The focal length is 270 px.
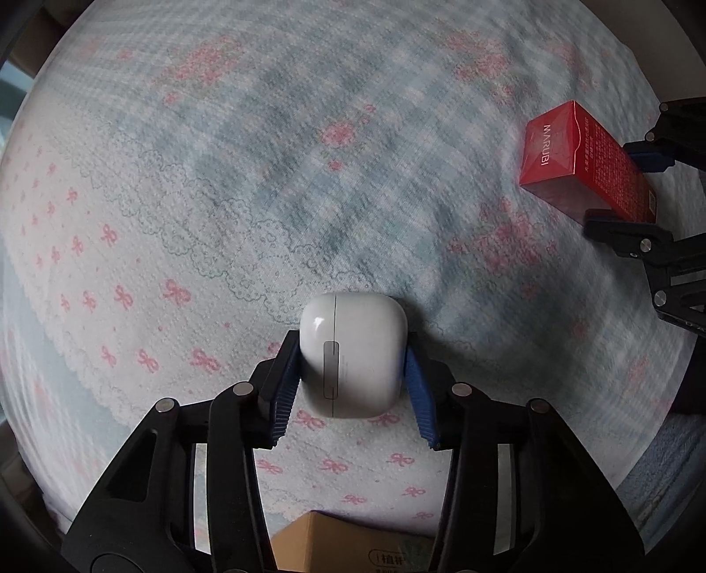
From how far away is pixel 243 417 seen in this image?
69mm

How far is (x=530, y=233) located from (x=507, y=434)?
0.096 metres

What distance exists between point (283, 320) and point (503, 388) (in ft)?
0.387

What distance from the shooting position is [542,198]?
0.111 m

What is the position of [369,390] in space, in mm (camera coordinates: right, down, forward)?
(7, 46, 105)

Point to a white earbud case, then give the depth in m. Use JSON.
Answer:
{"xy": [353, 355], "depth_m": 0.104}

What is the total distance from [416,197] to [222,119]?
9.8 cm

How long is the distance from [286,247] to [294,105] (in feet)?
0.218

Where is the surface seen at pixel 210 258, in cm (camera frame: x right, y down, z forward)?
(-6.4, -0.8, 10.9)

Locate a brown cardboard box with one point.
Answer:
[353,547]

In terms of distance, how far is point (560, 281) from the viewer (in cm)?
11.5

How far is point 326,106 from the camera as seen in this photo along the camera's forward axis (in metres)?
0.105

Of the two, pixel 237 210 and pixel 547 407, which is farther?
pixel 237 210

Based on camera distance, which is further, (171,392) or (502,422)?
(171,392)

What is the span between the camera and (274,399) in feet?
0.248

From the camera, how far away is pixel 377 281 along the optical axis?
0.113 metres

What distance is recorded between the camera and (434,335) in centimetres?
11.8

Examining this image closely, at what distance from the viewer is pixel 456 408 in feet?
0.236

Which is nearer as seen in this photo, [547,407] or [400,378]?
[547,407]
